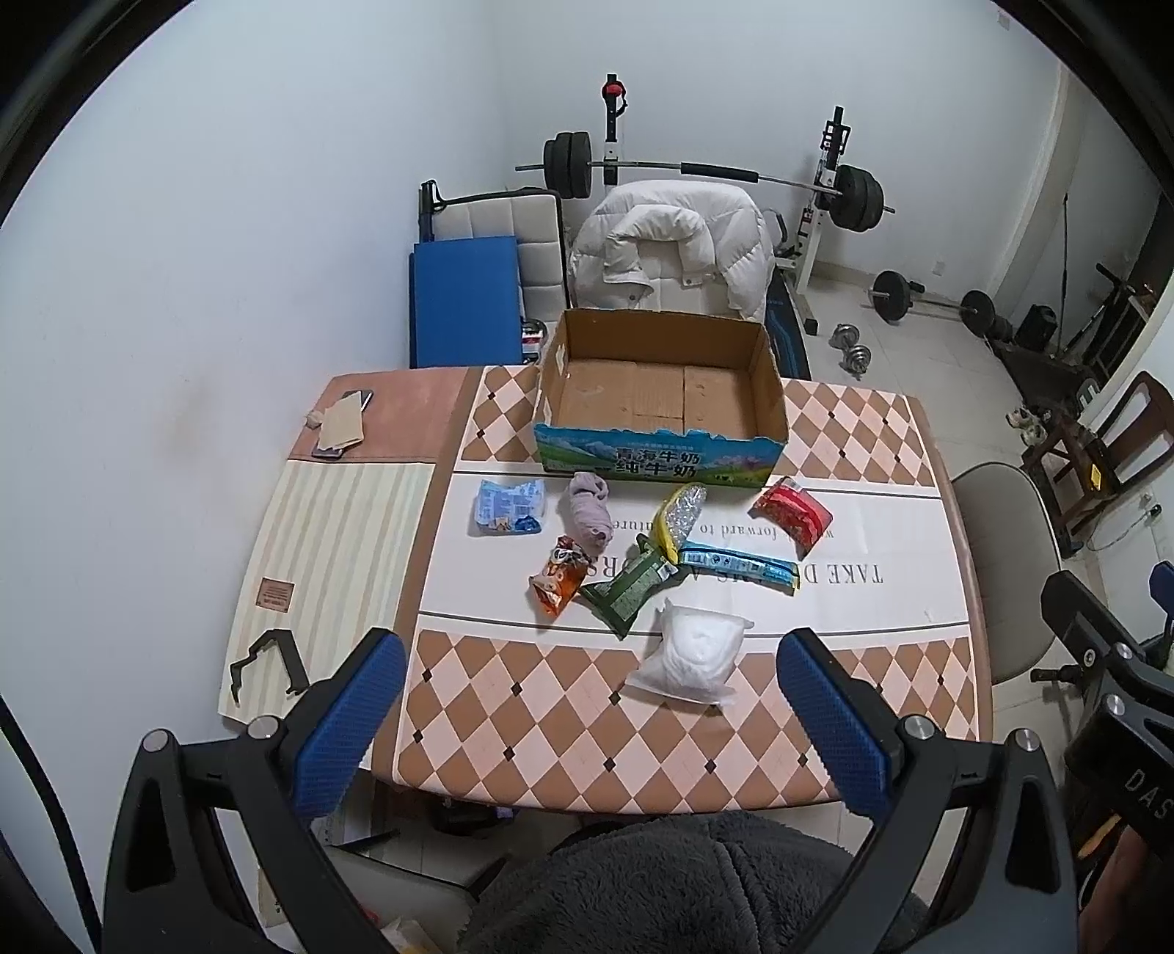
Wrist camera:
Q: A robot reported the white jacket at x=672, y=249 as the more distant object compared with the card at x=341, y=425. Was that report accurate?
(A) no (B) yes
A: (B) yes
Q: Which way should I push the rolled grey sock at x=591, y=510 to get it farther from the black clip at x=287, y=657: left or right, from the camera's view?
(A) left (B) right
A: (B) right
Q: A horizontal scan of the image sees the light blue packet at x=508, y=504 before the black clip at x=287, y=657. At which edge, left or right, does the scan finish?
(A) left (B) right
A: (A) left
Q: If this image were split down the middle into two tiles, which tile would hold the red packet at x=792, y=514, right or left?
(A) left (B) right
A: (B) right
